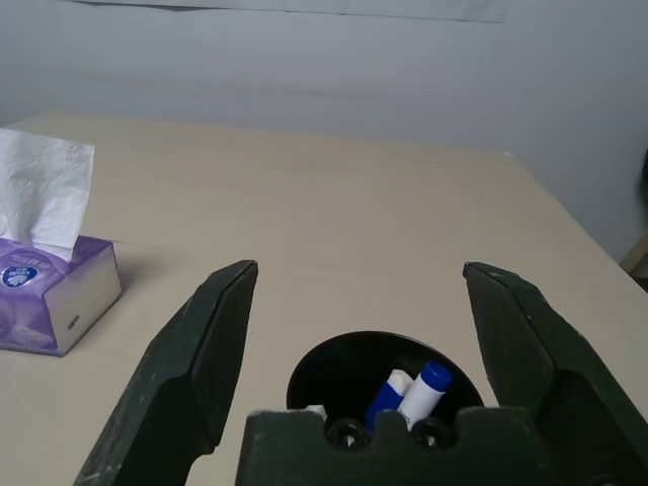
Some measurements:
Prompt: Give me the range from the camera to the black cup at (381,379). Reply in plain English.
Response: Its depth is about 8.2 in.

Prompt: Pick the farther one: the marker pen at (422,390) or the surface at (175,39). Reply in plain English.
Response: That's the surface at (175,39).

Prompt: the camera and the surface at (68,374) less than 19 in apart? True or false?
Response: true

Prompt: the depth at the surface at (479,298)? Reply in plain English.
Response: About 4.5 in.

